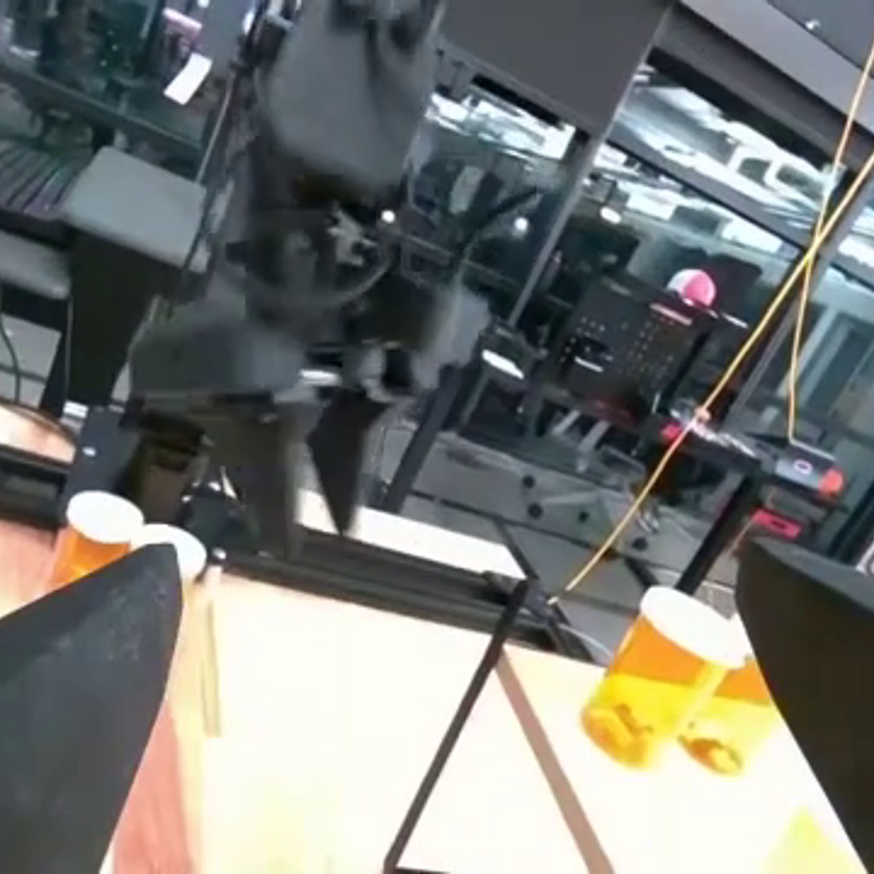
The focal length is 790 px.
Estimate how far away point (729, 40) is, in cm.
338.9
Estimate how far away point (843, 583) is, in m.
0.09
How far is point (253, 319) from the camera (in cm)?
31.3
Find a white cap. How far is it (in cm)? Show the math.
Position in the image: (103, 513)
Opposite edges: (70, 501), (135, 533)
Size in the image = √((135 − 70)² + (533 − 501)²) = 72 px
Physical size ≈ 4.5 cm
Depth = focal length × physical size ÷ size in the image = 790 × 4.5 ÷ 72 = 49.4 cm
